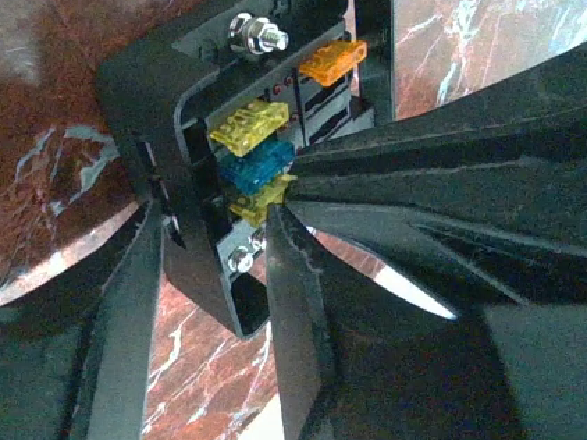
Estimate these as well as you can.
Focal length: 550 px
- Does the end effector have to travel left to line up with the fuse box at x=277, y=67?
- no
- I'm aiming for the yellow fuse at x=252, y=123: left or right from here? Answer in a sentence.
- To reach the yellow fuse at x=252, y=123, the hand has to go right.
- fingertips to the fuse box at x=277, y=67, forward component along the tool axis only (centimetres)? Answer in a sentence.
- Along where the gripper points, the separation between its tips and the fuse box at x=277, y=67 is 2.1 cm.
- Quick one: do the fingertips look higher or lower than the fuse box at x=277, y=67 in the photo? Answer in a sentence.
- The fingertips are lower in the photo.
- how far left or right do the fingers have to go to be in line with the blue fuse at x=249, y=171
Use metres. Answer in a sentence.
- Centering the tool tip on the blue fuse at x=249, y=171 calls for a sideways translation of 0.015 m to the right.
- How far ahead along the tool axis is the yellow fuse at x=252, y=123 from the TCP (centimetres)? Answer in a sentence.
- In the pointing direction, the distance still to close between the jaws and the yellow fuse at x=252, y=123 is 0.6 cm.
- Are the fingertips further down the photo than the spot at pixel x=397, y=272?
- No.
